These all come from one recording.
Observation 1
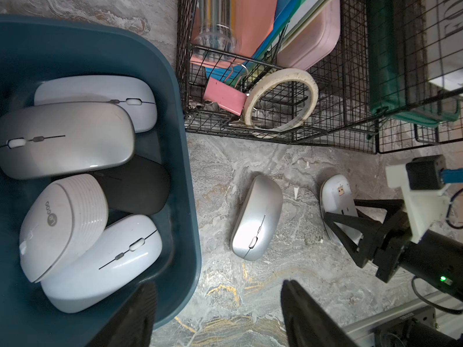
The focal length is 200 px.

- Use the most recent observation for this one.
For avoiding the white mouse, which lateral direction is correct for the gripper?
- right
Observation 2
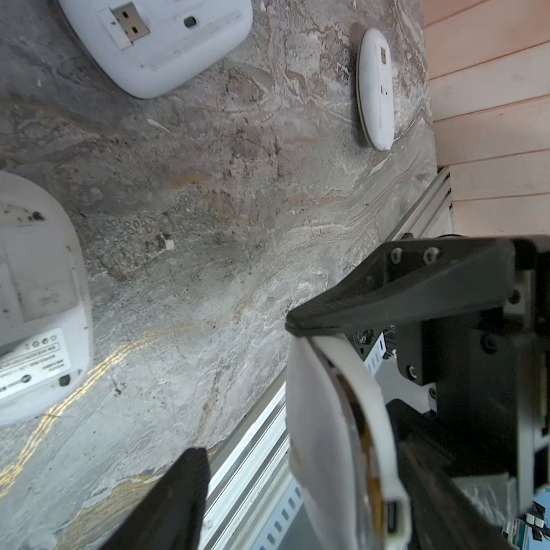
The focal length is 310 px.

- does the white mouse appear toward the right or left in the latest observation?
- right
